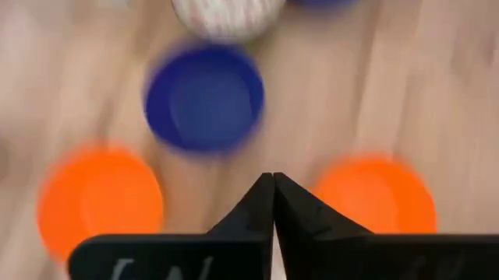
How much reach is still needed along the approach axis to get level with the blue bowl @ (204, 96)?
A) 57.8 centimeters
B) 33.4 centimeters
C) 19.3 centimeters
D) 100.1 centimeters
C
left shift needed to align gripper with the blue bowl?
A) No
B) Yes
B
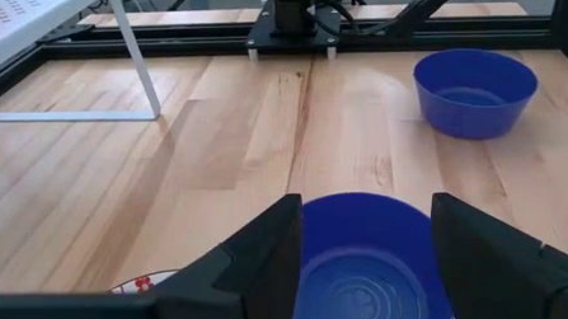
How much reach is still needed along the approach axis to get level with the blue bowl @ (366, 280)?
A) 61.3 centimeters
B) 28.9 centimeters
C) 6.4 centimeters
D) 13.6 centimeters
D
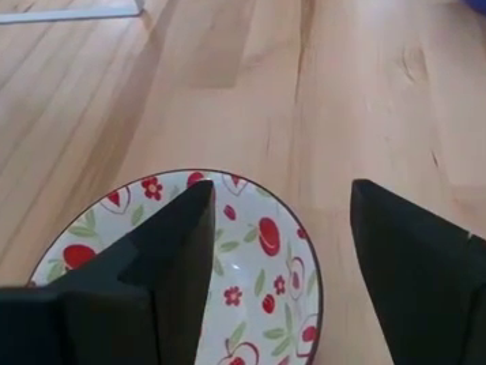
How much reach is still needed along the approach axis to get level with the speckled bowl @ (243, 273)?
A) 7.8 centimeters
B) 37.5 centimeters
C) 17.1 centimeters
A
